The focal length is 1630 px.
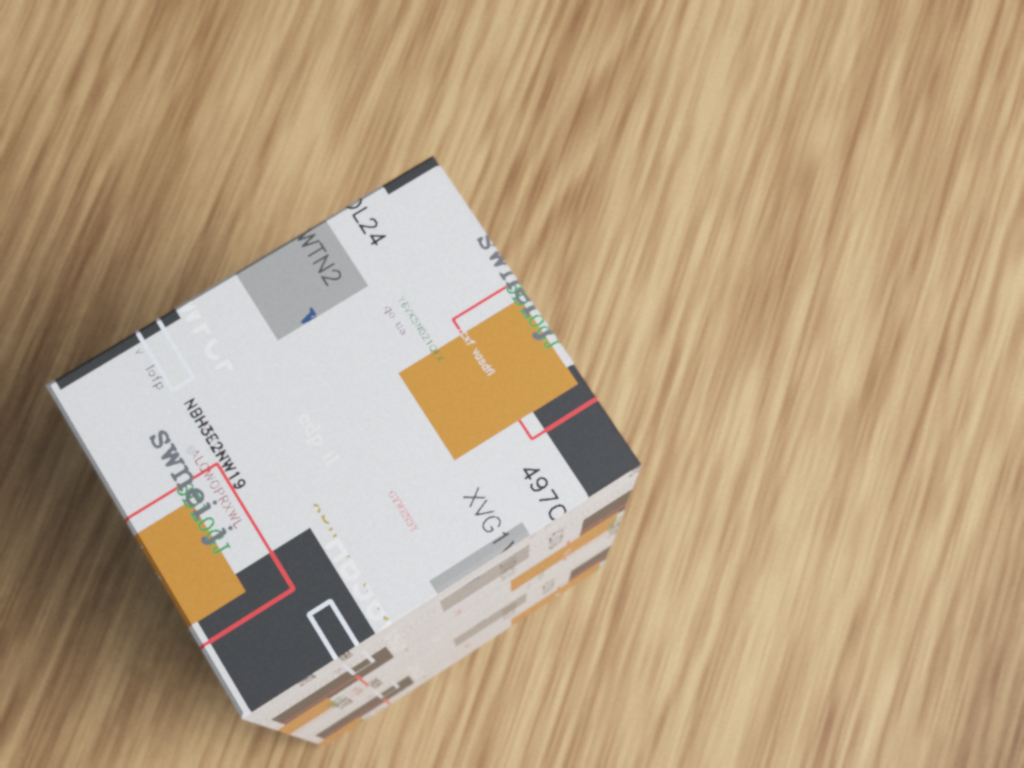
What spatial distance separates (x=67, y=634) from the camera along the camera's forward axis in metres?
0.40

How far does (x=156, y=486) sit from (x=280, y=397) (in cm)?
2.6

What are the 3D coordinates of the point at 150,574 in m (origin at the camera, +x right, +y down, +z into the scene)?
(-0.089, 0.047, 0.404)

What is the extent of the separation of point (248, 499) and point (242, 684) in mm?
31

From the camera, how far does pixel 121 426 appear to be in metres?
0.28

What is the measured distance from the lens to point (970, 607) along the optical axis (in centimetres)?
40.2

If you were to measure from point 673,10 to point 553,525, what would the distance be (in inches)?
8.02

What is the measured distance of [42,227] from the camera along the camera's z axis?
0.43 metres

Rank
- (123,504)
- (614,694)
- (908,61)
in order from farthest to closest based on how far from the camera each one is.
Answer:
1. (908,61)
2. (614,694)
3. (123,504)

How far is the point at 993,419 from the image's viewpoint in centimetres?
41.4

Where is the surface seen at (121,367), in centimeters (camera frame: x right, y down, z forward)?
(-6.9, -0.3, 28.7)

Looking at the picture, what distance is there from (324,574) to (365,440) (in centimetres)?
2.4

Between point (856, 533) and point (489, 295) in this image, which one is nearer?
point (489, 295)

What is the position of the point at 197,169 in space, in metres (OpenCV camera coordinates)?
(-0.083, -0.057, 0.431)

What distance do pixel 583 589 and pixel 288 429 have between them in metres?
0.14

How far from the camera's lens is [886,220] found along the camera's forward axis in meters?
0.43

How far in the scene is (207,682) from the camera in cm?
39.7

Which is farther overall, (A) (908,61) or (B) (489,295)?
(A) (908,61)

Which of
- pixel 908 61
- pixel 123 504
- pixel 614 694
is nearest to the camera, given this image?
pixel 123 504

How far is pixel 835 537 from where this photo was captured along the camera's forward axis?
1.333 ft

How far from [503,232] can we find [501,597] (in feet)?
0.41

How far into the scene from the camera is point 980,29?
1.446 feet
